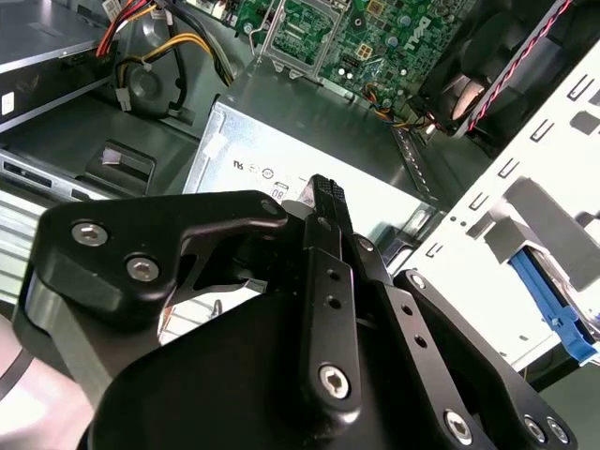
- Now find how far point [568, 362] is from point [464, 421]. (Unit: meters) A rough figure will do. Leave out the unit.
= 2.13
- What's the z-distance of point [321, 313] from the camera? (Unit: meters) A rough figure will do. Leave out the unit.
= 0.08
- Next: point [568, 362] or point [204, 69], which is closer to the camera?
= point [204, 69]
